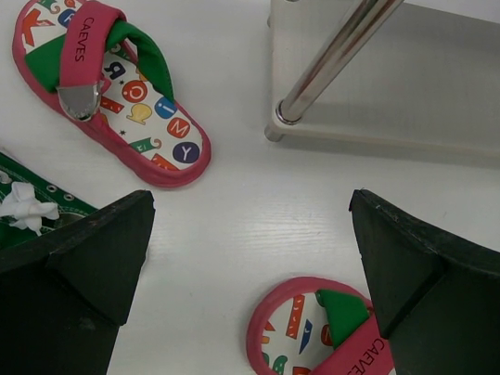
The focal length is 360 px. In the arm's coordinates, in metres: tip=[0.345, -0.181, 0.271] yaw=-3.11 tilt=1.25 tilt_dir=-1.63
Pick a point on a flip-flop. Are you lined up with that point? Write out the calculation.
Flip-flop: at (314, 338)
Where the gripper would land if it went straight down: (197, 254)
Offset right in the image: about 0.118 m
Offset up in the image: about -0.082 m
Image right, in the arm's axes = (cos(yaw), sin(yaw)) = (cos(-3.11), sin(-3.11)) = (-1.000, -0.032)
Image up, in the arm's axes = (-sin(yaw), cos(yaw)) = (0.032, -1.000)
Move = offset right * image right + offset up * image up = 0.118 * (-1.000, -0.032) + (-0.082) * (0.032, -1.000) = (-0.121, 0.078) m
Goal = tip + move = (0.345, -0.181) + (-0.121, 0.078) = (0.224, -0.103) m
Distance to move = sqrt((-0.121)^2 + 0.078^2) = 0.144 m
Lined up (within 0.02 m)? 0.144 >= 0.02, so no
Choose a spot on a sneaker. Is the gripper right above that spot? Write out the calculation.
Sneaker: at (4, 199)
Where the gripper would land if it went straight down: (197, 254)
Offset right in the image: about -0.160 m
Offset up in the image: about 0.031 m
Image right, in the arm's axes = (cos(yaw), sin(yaw)) = (cos(-3.11), sin(-3.11)) = (-1.000, -0.032)
Image up, in the arm's axes = (-sin(yaw), cos(yaw)) = (0.032, -1.000)
Move = offset right * image right + offset up * image up = -0.160 * (-1.000, -0.032) + 0.031 * (0.032, -1.000) = (0.161, -0.026) m
Goal = tip + move = (0.345, -0.181) + (0.161, -0.026) = (0.506, -0.207) m
Distance to move = sqrt(0.161^2 + (-0.026)^2) = 0.163 m
Lined up (within 0.02 m)? 0.163 >= 0.02, so no
